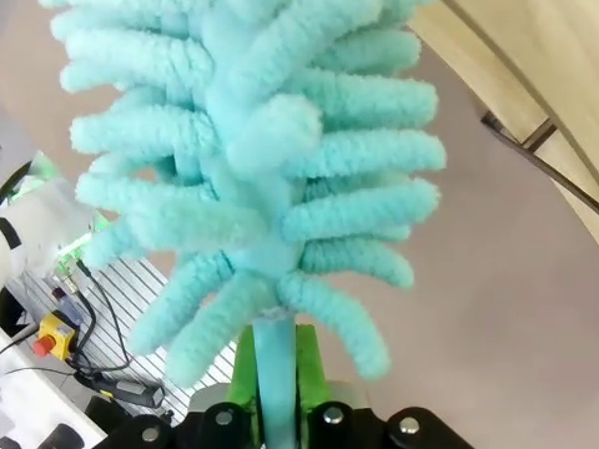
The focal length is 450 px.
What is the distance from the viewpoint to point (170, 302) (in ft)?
0.328

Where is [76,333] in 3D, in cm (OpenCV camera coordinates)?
(-48.7, 23.9, 88.2)

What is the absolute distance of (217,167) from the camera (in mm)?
91

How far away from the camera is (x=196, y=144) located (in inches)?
3.48

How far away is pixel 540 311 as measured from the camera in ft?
1.583

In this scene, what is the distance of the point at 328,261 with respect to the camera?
10.7 cm

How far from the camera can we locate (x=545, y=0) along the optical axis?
9.80 inches

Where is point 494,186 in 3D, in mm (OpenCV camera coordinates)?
(210, -42, 452)

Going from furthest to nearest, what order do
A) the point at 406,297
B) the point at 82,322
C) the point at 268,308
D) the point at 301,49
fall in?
the point at 82,322
the point at 406,297
the point at 268,308
the point at 301,49

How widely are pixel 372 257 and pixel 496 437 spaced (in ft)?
1.979

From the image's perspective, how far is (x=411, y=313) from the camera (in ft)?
1.729

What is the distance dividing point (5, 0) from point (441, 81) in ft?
6.553

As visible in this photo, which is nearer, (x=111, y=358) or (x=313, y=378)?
(x=313, y=378)

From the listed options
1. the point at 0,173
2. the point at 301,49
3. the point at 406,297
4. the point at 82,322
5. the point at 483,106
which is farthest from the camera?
the point at 0,173

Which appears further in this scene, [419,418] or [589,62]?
[589,62]

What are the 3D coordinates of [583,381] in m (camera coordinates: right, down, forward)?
(0.386, 0.206, 0.495)

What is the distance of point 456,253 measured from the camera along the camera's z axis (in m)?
0.489

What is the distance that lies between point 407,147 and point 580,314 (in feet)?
1.674

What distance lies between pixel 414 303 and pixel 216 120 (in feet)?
1.559

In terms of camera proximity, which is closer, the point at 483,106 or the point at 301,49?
the point at 301,49

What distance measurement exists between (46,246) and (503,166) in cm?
69.4

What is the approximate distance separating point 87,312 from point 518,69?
882 mm

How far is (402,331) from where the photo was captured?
538mm
